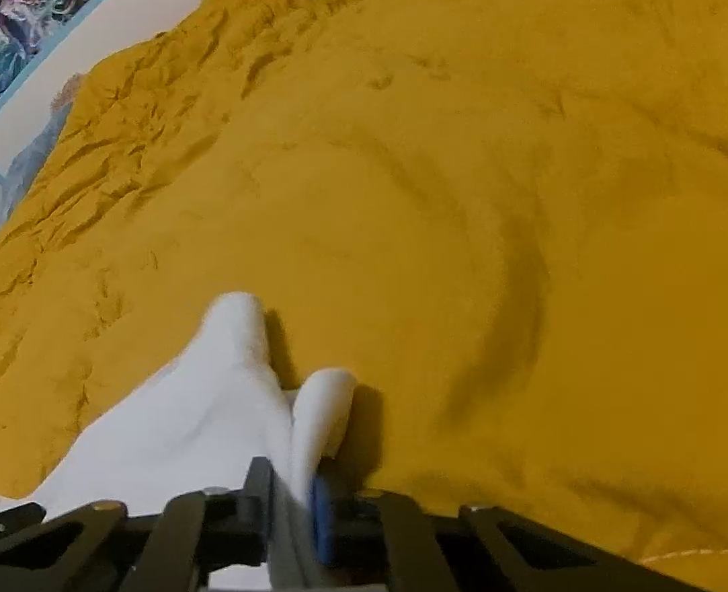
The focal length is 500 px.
Comparing the spot at (181,251) with the spot at (435,206), the object at greater depth is the spot at (181,251).
The Euclidean distance from the spot at (181,251) to the spot at (518,213) measures 0.27 m.
The distance separating the spot at (191,130) and the spot at (393,484) is roughly 0.66 m.
Relative to the camera, the spot at (441,503) sits at a depth of 0.13 m.
